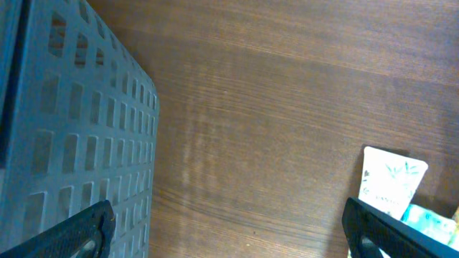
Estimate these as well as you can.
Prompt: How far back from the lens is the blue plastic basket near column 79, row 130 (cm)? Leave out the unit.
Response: 16.5

